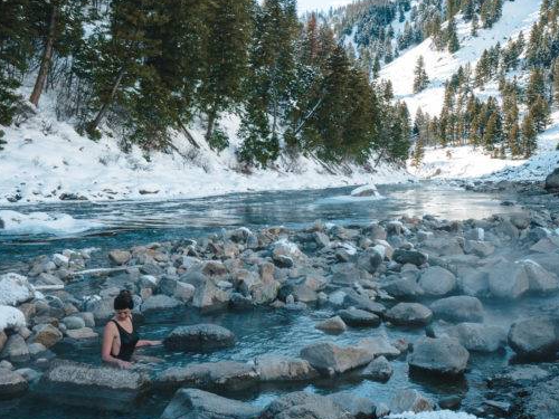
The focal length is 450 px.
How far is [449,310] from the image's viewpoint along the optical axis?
6.42m

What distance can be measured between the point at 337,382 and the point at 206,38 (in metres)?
31.5

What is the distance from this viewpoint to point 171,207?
20.4m

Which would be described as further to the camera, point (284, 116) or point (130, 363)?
point (284, 116)

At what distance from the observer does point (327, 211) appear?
20669 millimetres

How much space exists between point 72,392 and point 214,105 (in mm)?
31902

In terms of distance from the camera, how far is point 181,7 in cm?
2965

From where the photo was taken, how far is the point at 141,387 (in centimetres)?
445

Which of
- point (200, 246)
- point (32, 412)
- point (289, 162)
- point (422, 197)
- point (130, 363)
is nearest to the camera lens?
point (32, 412)

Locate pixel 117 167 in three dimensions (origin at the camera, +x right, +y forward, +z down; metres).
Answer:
(-9.47, 26.53, -2.52)

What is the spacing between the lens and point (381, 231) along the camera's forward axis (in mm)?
12661

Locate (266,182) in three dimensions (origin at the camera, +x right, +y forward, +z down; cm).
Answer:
(-100, 3550, -216)

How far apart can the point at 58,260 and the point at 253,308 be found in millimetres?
4708

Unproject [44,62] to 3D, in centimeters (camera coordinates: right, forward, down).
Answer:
(-1374, 2632, -865)

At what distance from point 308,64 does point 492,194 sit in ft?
102

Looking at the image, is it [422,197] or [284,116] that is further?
[284,116]

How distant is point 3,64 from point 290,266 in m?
24.0

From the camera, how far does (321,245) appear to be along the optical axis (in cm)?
1185

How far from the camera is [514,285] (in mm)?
6924

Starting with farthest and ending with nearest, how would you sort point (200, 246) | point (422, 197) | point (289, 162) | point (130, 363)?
point (289, 162) → point (422, 197) → point (200, 246) → point (130, 363)

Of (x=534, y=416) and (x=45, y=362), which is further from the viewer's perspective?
(x=45, y=362)

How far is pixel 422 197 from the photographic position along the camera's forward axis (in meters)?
32.0

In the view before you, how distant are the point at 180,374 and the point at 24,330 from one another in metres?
2.28
